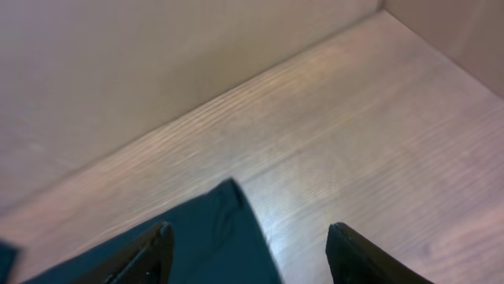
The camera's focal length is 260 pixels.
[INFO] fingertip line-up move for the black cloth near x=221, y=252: Left: 4.1cm; down: 22.1cm.
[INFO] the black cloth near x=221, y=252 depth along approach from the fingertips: 19.0cm.
